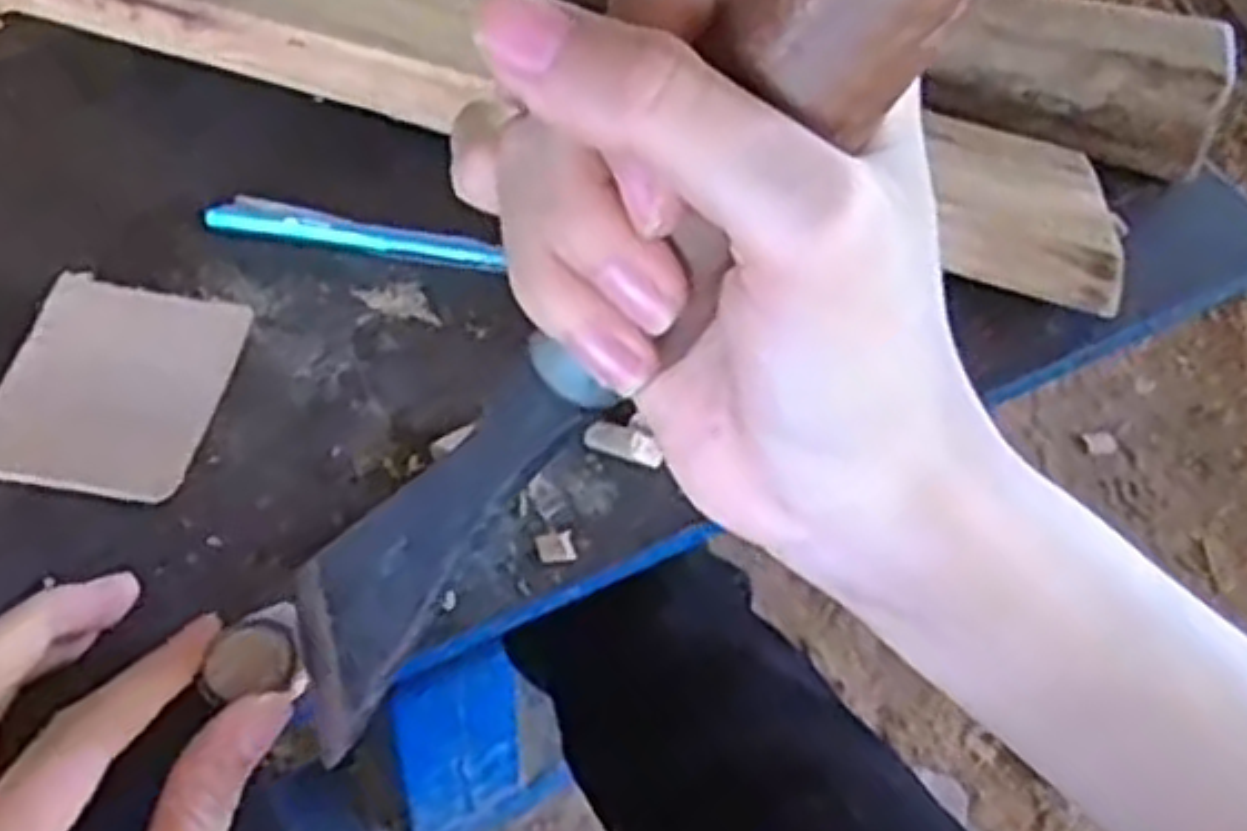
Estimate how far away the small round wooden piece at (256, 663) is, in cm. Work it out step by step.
Edges: (201, 665), (301, 665)
Real span ≈ 2.5 cm
Apparent span = 301 − 201 = 100 px
Focal length ≈ 1360 px
Distance = focal length × real span / apparent span = 1360 × 2.5 / 100 = 34.0 cm
